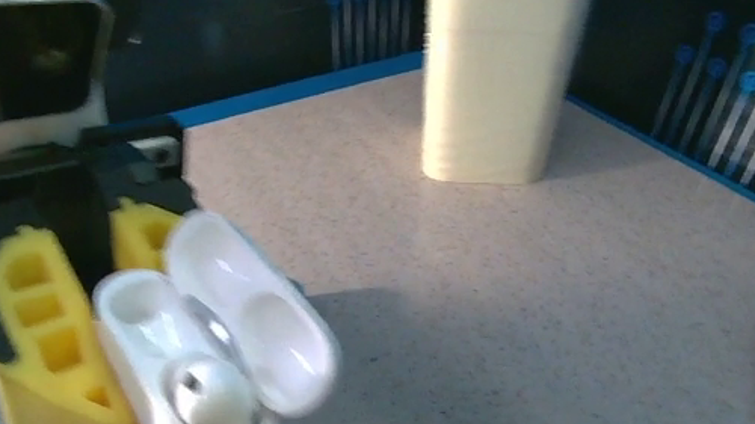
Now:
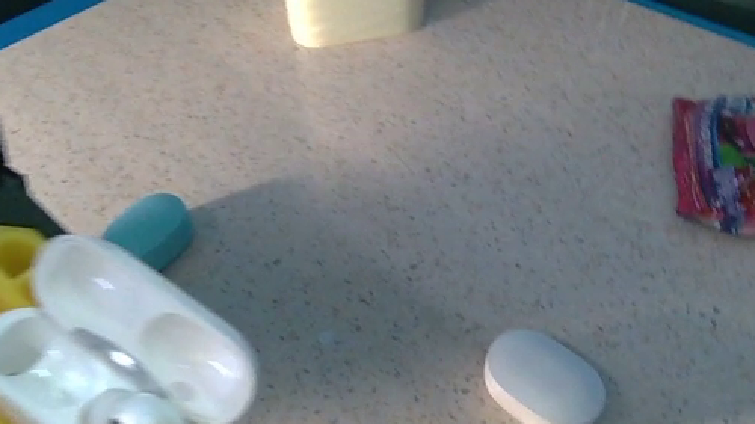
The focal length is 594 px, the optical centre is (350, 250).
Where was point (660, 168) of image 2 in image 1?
[750, 355]
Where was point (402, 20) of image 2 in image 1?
[523, 172]
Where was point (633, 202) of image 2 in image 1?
[717, 382]
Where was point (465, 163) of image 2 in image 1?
[559, 310]
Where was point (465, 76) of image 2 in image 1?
[572, 232]
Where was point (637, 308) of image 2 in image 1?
out of view
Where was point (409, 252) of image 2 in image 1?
[494, 379]
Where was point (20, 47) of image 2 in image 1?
[193, 131]
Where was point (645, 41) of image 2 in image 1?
[751, 234]
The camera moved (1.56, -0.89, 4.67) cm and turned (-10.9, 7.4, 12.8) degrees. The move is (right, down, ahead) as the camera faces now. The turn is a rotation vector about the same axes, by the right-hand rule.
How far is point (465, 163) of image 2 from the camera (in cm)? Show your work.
In image 1: (559, 310)
Lens distortion: small
With the camera's turn undone = (559, 310) rotated by (10.9, -7.4, -12.8) degrees = (473, 159)
Parallax in x = 473 - 465 = 8 px, too small to triangulate
Estimated depth ≈ 41.4 cm
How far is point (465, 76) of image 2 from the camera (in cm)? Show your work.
In image 1: (572, 232)
Lens distortion: small
With the camera's turn undone = (572, 232) rotated by (10.9, -7.4, -12.8) degrees = (472, 80)
Parallax in x = 472 - 465 = 7 px, too small to triangulate
Estimated depth ≈ 47.5 cm
